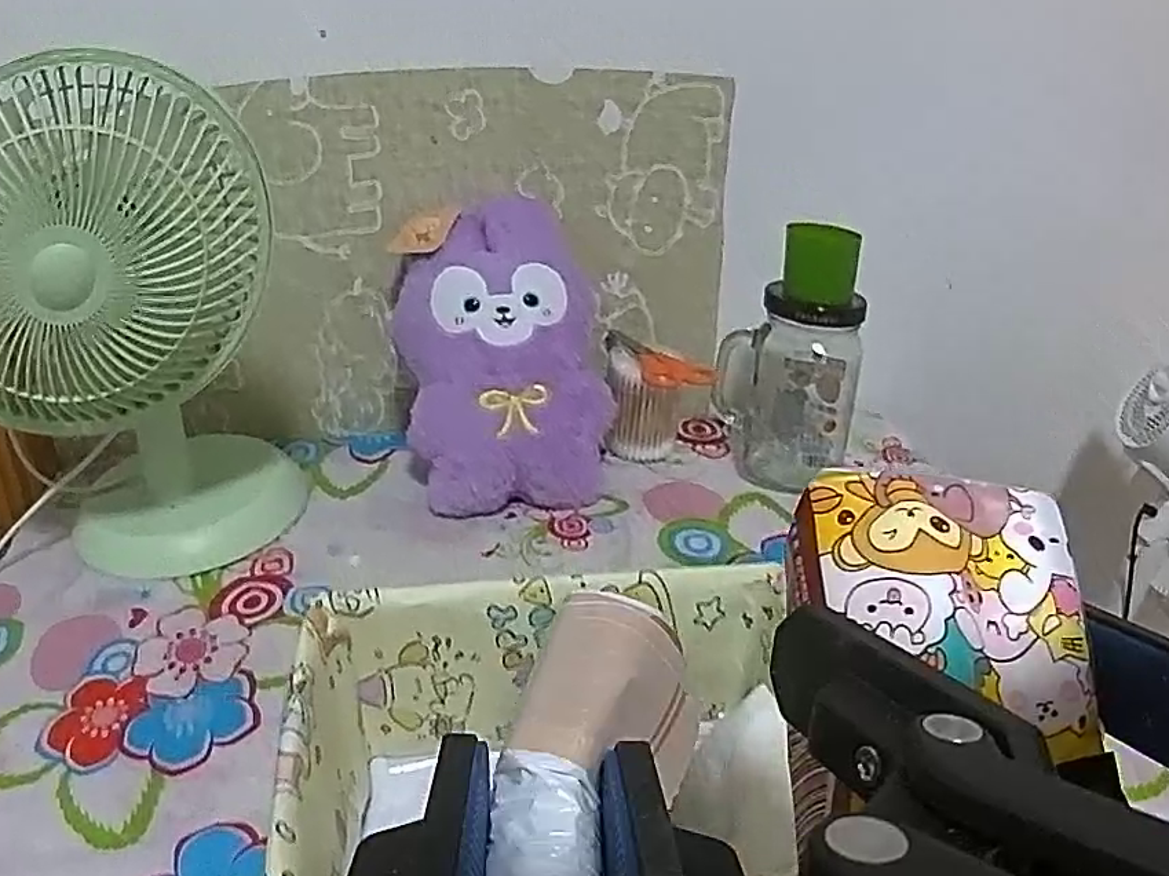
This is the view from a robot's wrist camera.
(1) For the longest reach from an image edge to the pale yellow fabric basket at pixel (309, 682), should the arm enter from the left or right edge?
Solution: Right
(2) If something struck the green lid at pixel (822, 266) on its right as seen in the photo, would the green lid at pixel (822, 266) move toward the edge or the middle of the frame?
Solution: The middle
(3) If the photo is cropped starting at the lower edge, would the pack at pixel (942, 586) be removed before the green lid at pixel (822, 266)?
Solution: Yes
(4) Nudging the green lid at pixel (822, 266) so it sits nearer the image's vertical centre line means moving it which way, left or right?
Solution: Left
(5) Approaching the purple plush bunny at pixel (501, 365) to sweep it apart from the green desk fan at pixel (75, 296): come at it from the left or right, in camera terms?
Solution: Left
